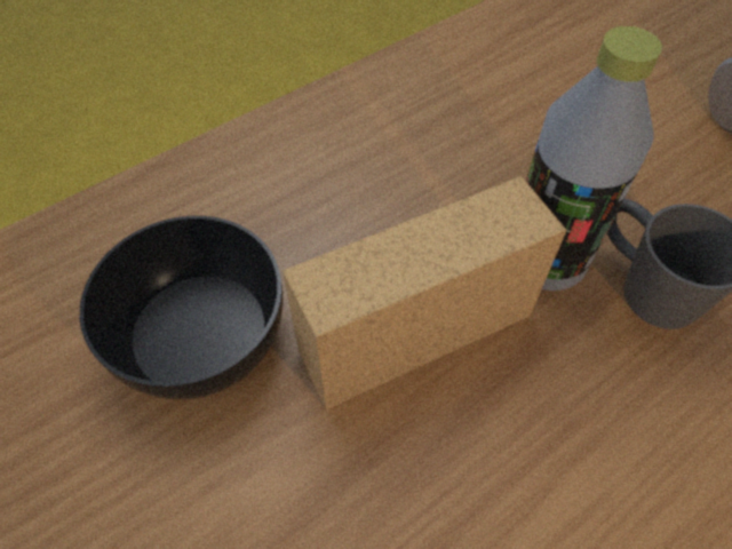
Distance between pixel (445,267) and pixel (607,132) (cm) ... 11.9 cm
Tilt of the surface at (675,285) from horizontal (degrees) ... 87 deg
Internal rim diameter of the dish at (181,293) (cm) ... 12.6 cm
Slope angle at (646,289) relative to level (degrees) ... 84 deg
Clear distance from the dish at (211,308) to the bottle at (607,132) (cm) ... 17.3 cm
